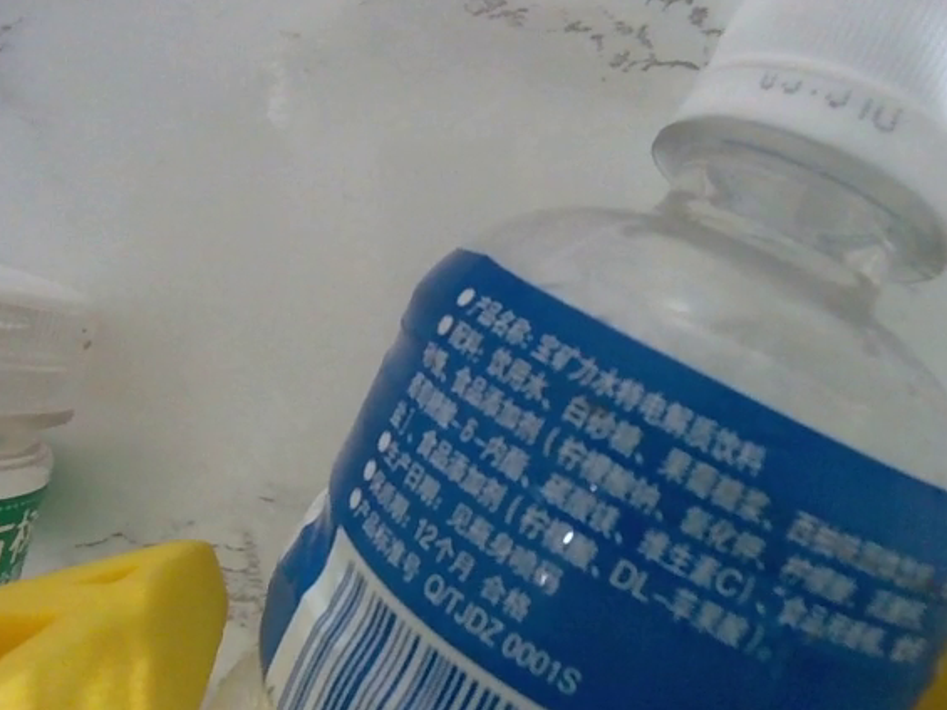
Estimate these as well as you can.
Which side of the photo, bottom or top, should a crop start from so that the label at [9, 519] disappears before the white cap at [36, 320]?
bottom
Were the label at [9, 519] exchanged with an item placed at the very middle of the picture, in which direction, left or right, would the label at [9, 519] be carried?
right
